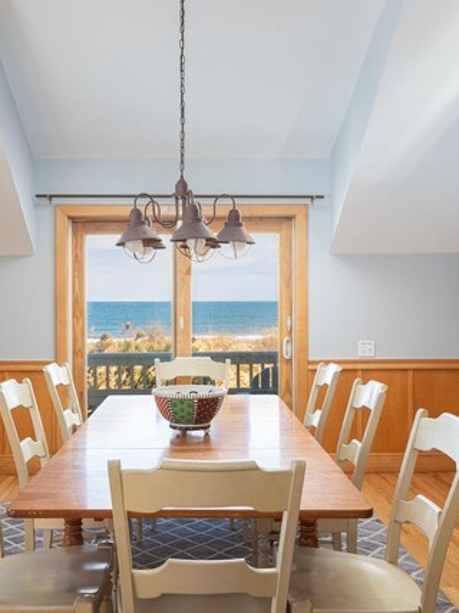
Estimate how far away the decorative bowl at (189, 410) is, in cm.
273.0
